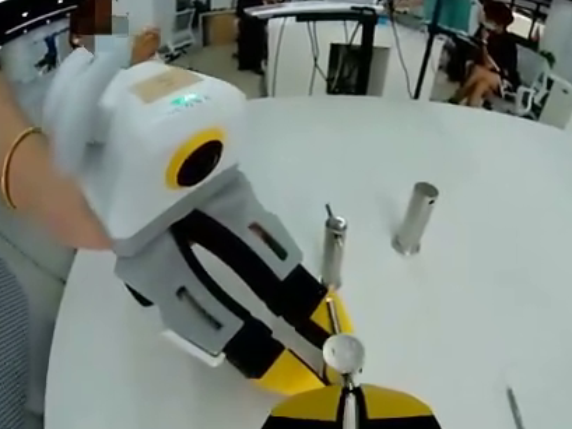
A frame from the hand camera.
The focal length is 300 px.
distance from camera to point 137,391? -> 6.2 in
Where along the depth axis is point 263,146, counting from the camera? -> 14.8 in
Check which of point 105,393 and point 266,143 is farther from the camera. -> Point 266,143
Distance of point 467,67 from the lens? -> 70.0 in
How far back from the lens is point 185,60? -> 151.7 in
i need the depth for point 442,88 -> 99.1 in
